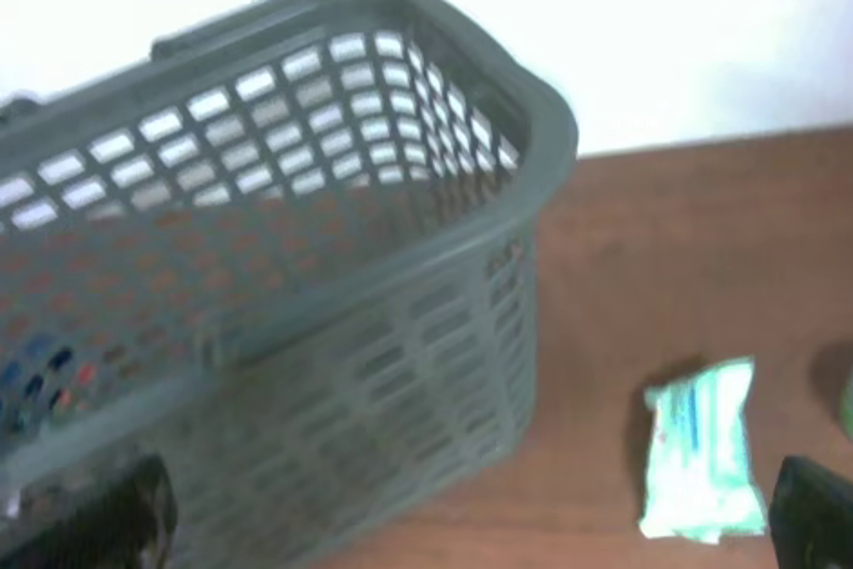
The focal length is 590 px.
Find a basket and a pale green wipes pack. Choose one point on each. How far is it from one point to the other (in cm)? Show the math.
Basket: pixel (109, 308), depth: about 52.0 cm
Pale green wipes pack: pixel (705, 501), depth: about 36.7 cm
Gap in the image plane: about 48.3 cm
Depth gap = 52.0 - 36.7 = 15.3 cm
Distance = sqrt(gap in the image plane^2 + depth gap^2) = sqrt(48.3^2 + 15.3^2) = 50.7 cm
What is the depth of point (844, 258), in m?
0.508
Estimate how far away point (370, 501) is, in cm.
38.2
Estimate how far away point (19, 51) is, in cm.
60.2
